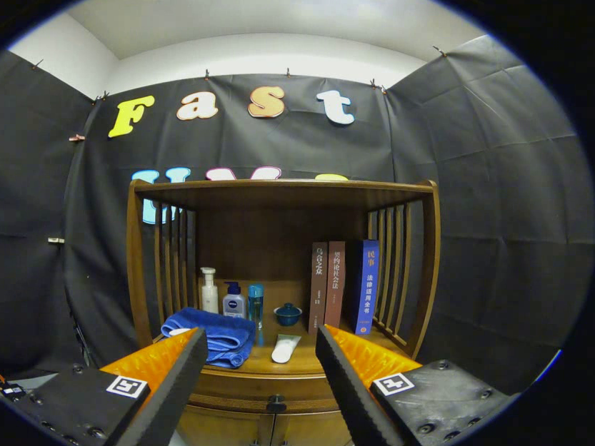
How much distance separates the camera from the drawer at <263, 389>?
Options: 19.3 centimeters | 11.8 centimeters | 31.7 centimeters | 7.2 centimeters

31.7 centimeters

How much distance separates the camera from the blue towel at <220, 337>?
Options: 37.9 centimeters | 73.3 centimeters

37.9 centimeters

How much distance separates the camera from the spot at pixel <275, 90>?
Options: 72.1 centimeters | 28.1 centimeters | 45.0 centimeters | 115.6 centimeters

115.6 centimeters

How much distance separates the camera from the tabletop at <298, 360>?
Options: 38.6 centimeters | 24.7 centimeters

38.6 centimeters

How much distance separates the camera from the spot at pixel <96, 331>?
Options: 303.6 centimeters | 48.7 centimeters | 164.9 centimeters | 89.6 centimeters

89.6 centimeters

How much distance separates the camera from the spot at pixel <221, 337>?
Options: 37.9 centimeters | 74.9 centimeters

37.9 centimeters

